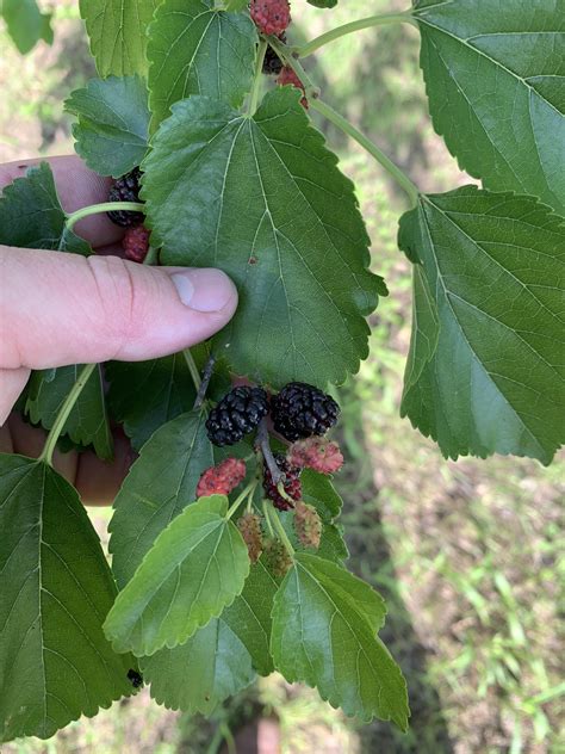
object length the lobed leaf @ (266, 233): 8.1cm.
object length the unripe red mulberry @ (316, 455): 1.3cm.
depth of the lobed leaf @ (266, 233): 29.7cm.
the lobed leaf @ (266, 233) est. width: 5.1cm.
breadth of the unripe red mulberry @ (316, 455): 0.8cm.
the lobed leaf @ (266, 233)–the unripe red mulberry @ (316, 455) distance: 5.8cm.
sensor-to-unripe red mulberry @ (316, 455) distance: 28.8cm.
